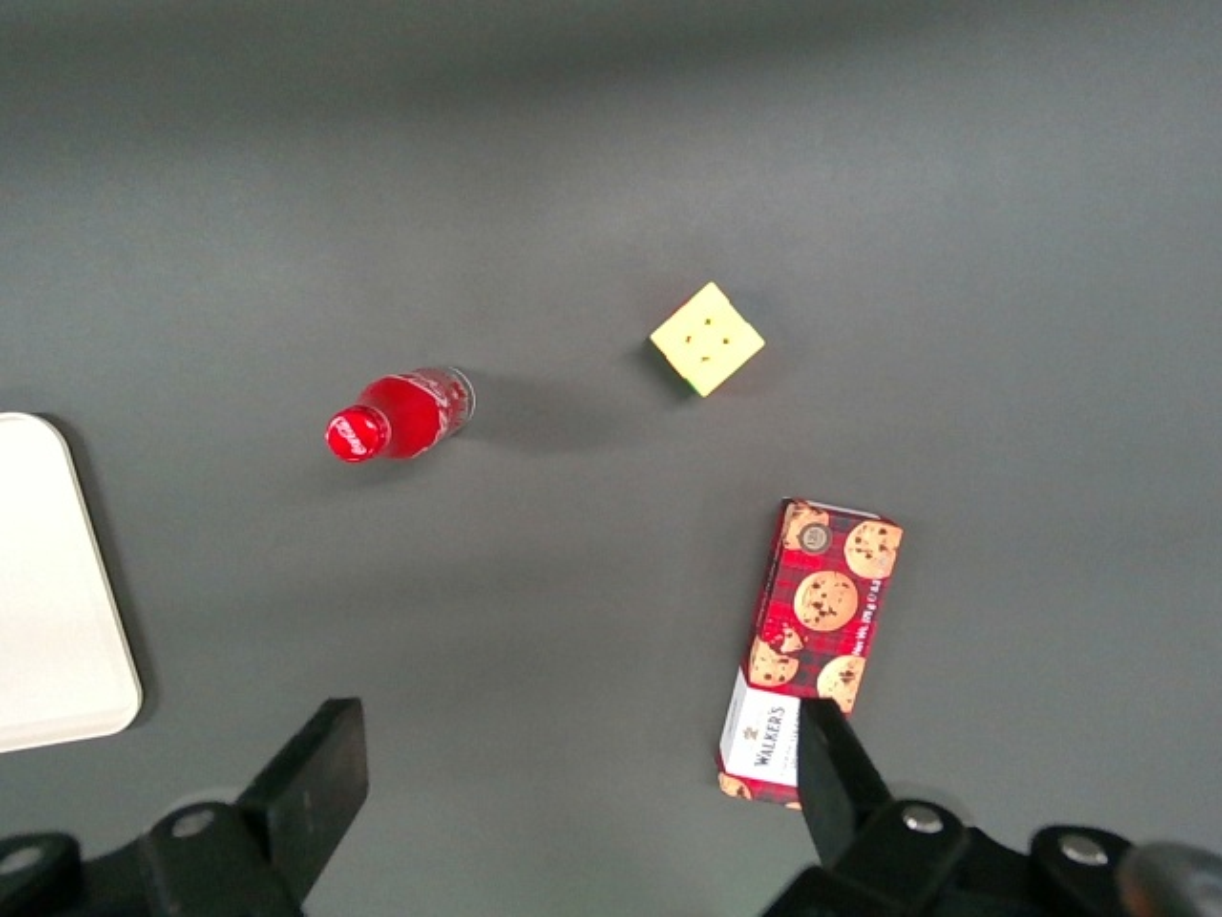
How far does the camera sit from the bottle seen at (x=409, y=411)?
42.8 centimeters

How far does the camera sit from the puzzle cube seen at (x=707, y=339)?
49.8 centimeters

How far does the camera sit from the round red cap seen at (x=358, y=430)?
37.9 centimeters

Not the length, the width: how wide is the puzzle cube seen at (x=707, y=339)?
5.6 centimeters

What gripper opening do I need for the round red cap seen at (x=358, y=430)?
3.0 centimeters

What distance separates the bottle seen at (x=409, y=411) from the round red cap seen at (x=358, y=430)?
5.2 centimeters

